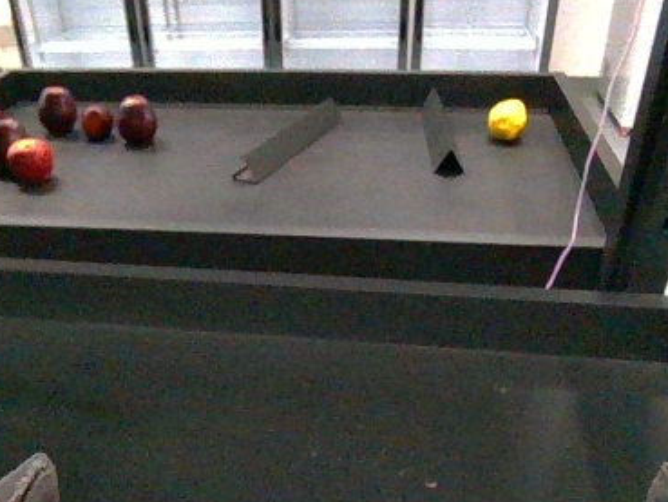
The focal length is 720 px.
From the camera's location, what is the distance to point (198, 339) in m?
0.818

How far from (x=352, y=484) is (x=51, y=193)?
0.786 meters

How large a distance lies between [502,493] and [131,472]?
0.332 metres

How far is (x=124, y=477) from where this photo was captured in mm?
624

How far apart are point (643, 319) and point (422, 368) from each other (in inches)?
9.27

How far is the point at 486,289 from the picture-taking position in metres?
0.793

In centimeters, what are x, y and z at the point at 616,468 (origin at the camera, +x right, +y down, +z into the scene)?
(25.6, 19.8, 65.0)

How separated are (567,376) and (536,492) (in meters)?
0.180

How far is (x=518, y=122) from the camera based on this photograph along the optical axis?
1.352m

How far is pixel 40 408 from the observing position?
70.5 centimetres

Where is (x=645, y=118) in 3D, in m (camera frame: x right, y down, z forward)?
(0.306, -0.129, 0.742)

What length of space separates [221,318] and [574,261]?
0.417 m

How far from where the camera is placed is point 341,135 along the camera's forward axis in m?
1.404

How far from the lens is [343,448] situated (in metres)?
0.665

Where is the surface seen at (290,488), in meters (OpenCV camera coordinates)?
(-0.038, 0.210, 0.620)

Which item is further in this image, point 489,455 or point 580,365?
point 580,365

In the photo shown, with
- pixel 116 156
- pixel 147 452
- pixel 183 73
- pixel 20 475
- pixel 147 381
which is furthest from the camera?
pixel 183 73

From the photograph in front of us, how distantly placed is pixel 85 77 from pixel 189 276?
93.5 cm

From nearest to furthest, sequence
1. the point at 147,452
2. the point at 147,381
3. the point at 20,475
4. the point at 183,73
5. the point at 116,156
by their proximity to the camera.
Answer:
the point at 20,475, the point at 147,452, the point at 147,381, the point at 116,156, the point at 183,73

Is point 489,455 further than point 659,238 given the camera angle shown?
No

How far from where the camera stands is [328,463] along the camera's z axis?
64.8cm

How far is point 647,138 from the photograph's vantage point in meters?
0.747

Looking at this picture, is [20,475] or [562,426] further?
[562,426]
